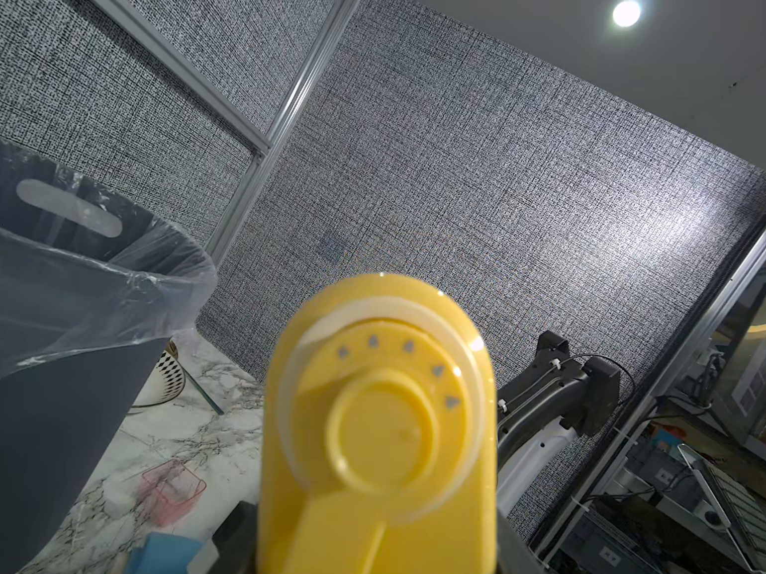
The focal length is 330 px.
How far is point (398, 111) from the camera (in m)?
0.78
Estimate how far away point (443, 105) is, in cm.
76.0
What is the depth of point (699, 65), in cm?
138.3
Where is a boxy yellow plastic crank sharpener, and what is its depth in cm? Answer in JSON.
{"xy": [379, 446], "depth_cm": 6.0}
